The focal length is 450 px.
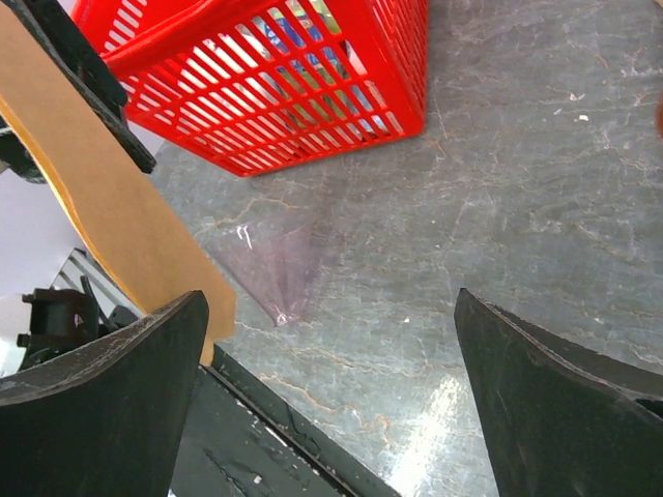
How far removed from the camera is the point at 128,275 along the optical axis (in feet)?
0.430

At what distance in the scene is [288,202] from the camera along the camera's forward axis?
532 mm

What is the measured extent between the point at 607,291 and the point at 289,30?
313 mm

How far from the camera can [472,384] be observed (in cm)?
13.3

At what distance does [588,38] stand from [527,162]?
0.135 meters

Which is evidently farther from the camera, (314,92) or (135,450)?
(314,92)

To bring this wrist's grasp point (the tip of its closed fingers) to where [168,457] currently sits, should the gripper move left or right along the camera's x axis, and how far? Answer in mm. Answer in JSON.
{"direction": "left", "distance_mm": 42}

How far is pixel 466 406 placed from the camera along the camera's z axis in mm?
345

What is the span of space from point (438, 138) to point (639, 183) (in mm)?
184

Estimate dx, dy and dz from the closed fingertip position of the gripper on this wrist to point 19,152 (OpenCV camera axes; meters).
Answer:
(-0.127, -0.057, 0.033)

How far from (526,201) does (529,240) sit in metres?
0.037

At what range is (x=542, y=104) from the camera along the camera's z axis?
0.408 meters

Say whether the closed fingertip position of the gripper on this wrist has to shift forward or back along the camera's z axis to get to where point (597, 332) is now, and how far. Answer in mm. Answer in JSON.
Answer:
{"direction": "forward", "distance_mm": 168}

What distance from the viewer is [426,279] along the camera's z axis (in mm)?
403

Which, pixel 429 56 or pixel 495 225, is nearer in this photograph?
pixel 495 225

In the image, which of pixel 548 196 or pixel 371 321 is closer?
pixel 548 196

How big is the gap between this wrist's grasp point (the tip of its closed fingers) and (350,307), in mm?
287

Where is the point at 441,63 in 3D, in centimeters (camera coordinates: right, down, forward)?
(12.2, -20.4, 49.0)

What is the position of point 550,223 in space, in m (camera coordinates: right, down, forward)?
(0.180, -0.021, 0.364)

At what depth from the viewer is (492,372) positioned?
116 mm

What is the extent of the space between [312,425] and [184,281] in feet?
0.970

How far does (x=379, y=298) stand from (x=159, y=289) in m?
0.297

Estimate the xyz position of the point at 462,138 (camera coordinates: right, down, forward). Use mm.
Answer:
(130, -109, 439)

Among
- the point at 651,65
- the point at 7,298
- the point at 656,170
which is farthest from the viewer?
the point at 7,298

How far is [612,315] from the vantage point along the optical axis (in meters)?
0.316

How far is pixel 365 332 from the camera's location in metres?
0.415

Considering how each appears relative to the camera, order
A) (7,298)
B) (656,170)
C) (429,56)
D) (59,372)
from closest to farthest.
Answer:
(59,372), (656,170), (7,298), (429,56)
